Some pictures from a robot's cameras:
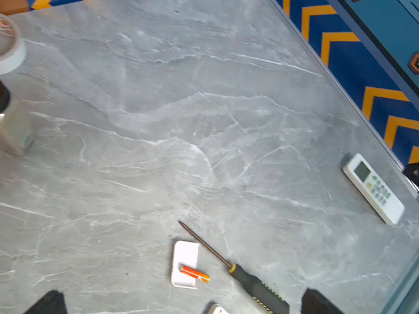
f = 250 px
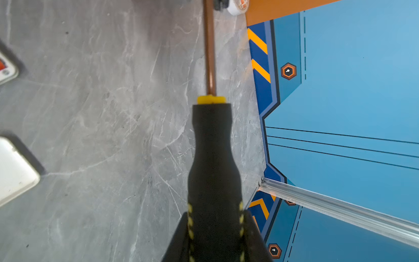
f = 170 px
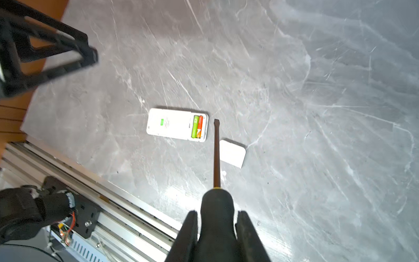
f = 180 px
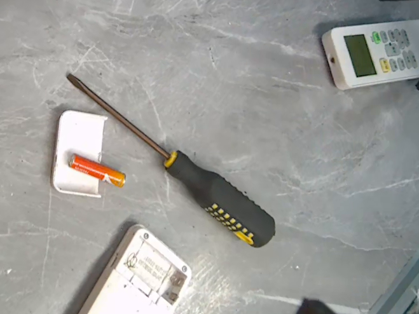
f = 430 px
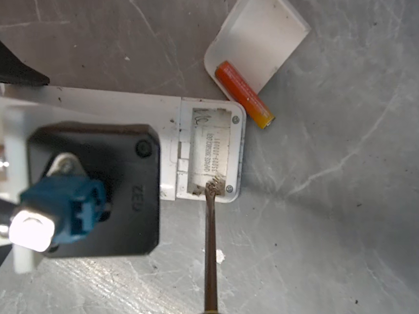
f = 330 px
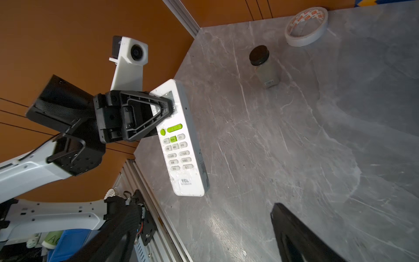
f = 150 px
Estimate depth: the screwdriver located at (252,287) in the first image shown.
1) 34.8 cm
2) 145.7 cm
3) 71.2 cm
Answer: 1)
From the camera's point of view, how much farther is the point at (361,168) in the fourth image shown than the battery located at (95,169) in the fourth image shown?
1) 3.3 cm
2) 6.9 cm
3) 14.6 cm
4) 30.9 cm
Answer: 3)
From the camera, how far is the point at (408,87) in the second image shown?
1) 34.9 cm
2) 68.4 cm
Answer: 1)
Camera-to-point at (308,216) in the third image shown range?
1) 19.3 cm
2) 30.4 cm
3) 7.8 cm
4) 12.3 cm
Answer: 2)
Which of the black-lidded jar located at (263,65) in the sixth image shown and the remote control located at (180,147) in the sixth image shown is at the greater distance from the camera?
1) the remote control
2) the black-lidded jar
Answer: 2)
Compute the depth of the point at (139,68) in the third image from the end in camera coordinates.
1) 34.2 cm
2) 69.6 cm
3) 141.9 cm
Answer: 1)
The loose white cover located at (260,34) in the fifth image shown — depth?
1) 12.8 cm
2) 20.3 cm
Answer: 2)
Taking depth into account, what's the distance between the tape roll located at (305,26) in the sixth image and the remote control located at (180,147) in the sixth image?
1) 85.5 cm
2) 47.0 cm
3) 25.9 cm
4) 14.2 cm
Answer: 2)
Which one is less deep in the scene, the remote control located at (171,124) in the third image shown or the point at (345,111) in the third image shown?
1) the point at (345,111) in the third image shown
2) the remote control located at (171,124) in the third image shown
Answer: 1)
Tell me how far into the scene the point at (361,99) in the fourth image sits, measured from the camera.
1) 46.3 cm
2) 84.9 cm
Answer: 1)
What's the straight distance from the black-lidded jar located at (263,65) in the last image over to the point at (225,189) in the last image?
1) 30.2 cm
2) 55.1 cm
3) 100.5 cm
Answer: 1)
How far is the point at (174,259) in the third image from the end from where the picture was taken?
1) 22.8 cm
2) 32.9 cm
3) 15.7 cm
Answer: 2)
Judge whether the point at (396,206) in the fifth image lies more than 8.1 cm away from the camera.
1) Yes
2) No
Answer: 1)
